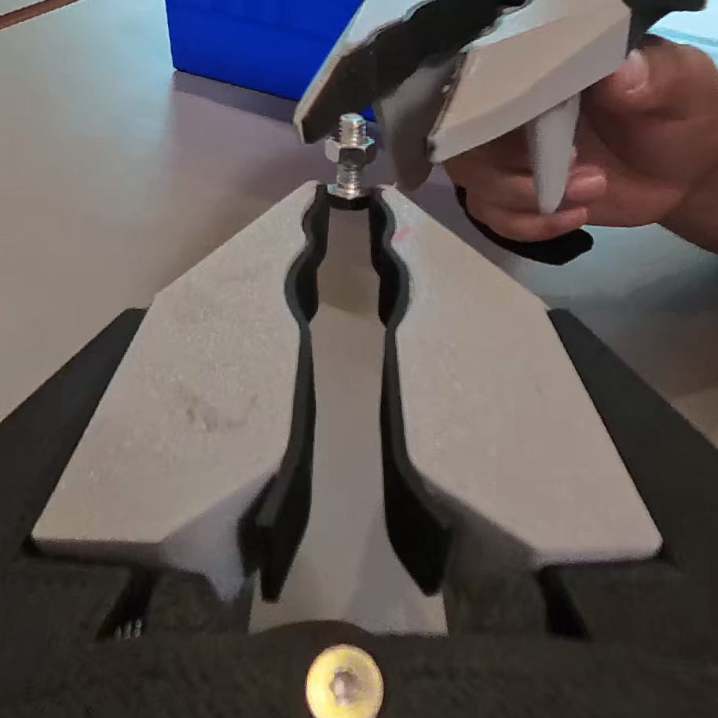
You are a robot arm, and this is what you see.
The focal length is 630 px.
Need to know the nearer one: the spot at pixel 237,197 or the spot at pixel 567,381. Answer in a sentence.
Pretty sure it's the spot at pixel 567,381.
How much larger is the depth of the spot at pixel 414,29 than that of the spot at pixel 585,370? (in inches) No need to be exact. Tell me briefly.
Something like 3 inches.
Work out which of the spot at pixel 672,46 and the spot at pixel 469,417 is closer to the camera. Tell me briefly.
Should be the spot at pixel 469,417.
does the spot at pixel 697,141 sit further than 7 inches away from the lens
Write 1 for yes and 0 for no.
1
